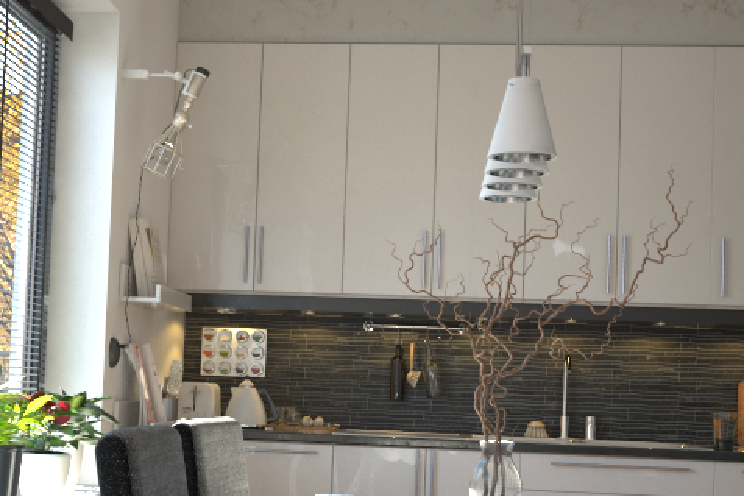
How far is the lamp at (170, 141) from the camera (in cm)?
470.9
